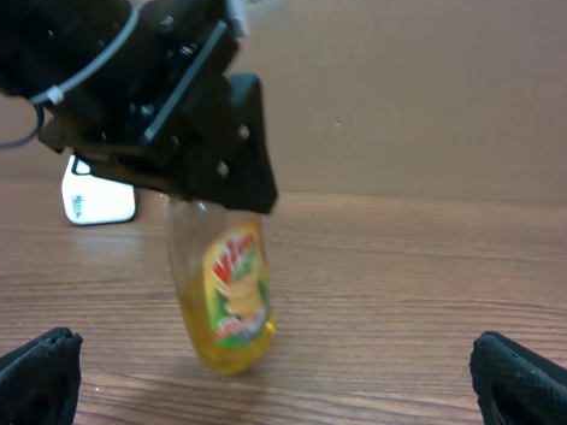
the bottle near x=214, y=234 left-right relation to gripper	Left.
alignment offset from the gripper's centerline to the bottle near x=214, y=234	Left: 0.038 metres, down: 0.028 metres.
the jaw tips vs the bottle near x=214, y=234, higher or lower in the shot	Lower.
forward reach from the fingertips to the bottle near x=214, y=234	0.110 metres.
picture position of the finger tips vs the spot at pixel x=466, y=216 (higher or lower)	Lower.
